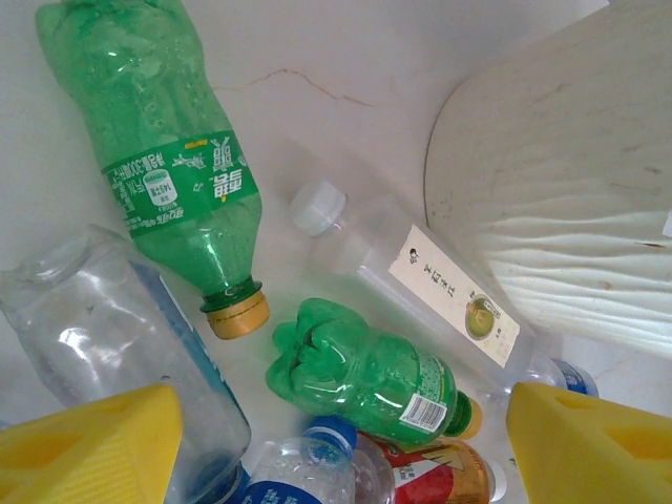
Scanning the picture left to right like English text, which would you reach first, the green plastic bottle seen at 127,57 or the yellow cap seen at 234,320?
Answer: The green plastic bottle.
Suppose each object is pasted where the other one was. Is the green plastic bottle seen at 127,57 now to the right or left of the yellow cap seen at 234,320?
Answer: Right.
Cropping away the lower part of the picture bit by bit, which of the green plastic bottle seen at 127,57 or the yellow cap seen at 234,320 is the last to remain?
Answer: The green plastic bottle.
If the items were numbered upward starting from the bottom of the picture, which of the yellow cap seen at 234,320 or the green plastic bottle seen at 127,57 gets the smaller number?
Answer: The yellow cap.
